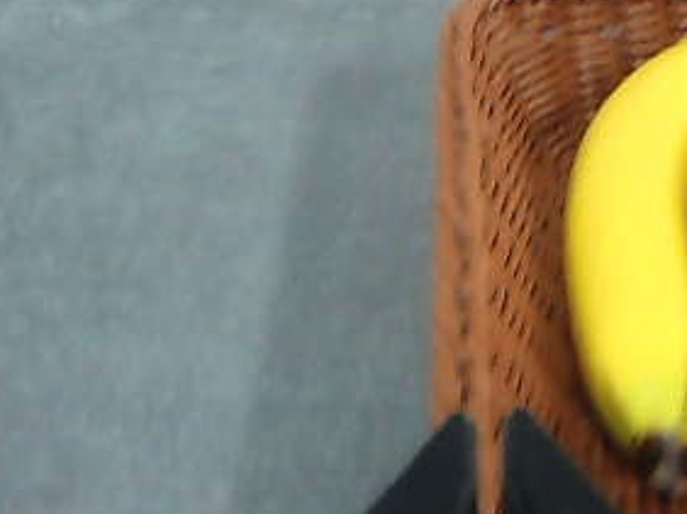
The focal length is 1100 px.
farther target (the surface at [566, 403], the surface at [371, 20]):
the surface at [371, 20]
camera-to-banana at [634, 252] distance:
30 cm
measured depth of the surface at [325, 361]:
34 cm
camera-to-surface at [649, 490] distance:
29 cm
